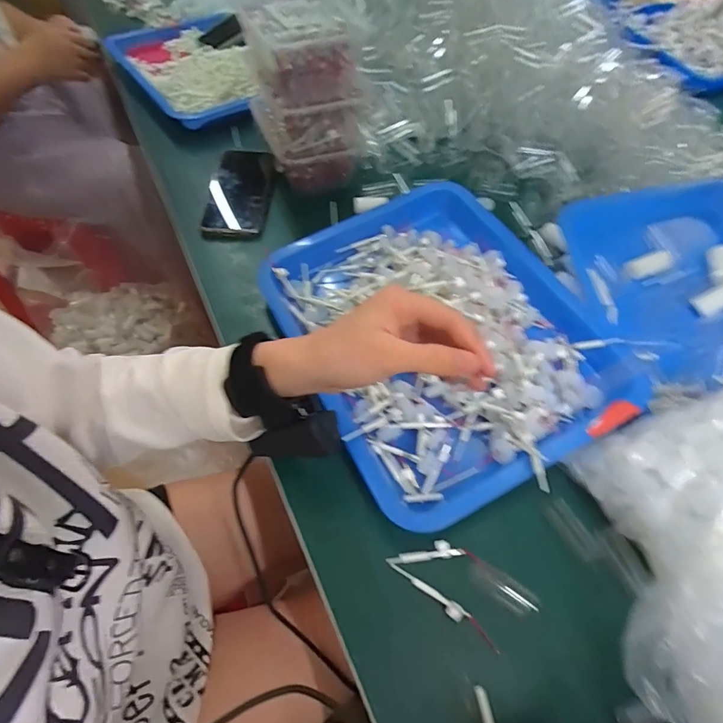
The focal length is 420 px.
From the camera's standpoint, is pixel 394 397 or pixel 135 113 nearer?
pixel 394 397

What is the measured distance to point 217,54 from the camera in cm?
70.7

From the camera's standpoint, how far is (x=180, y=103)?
65.3 centimetres

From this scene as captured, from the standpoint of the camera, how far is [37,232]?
2.940 feet

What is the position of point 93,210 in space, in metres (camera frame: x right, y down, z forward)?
(-0.562, -0.316, 0.890)

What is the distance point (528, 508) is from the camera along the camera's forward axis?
1.141 ft

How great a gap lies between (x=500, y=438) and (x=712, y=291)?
0.913 feet

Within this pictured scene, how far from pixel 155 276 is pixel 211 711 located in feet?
3.294

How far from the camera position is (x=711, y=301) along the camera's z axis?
42.5 centimetres

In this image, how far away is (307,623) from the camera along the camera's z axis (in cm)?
45.6

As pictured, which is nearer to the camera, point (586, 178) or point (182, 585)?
point (182, 585)

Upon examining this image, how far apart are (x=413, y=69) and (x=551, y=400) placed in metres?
0.586

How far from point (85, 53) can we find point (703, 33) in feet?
3.643

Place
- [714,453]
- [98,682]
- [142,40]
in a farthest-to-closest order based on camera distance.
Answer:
[142,40] > [714,453] > [98,682]

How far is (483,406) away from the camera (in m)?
0.368

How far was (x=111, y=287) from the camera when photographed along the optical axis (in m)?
1.111

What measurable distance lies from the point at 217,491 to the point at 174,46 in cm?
75.7

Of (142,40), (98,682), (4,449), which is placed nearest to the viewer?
(4,449)

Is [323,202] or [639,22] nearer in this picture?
[323,202]

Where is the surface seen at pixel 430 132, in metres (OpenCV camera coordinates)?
(0.105, -0.350, 0.655)

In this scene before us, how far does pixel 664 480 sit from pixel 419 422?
0.186 meters

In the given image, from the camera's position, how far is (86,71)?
77.9 centimetres

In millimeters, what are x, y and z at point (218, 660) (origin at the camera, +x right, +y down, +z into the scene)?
(-157, 329, 459)
